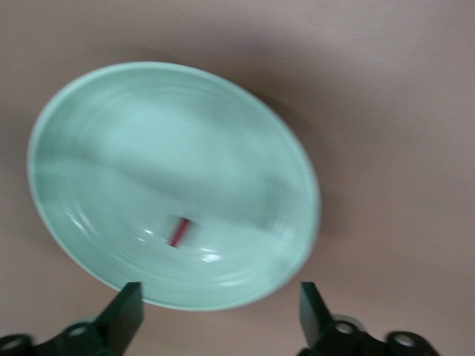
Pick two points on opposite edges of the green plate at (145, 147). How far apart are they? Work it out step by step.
True size ≈ 19.1 cm
Opposite edges: (33, 129), (313, 241)
Apparent size = √((313 - 33)² + (241 - 129)²) = 302 px
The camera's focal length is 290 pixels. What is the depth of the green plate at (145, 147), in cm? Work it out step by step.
Distance from the camera = focal length · true size / apparent size = 290 · 19.1 / 302 = 18.3 cm
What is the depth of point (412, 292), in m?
0.245
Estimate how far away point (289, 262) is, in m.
0.214
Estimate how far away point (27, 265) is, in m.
0.273
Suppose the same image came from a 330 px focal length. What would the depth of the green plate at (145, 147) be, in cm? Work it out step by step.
Distance from the camera = focal length · true size / apparent size = 330 · 19.1 / 302 = 20.9 cm
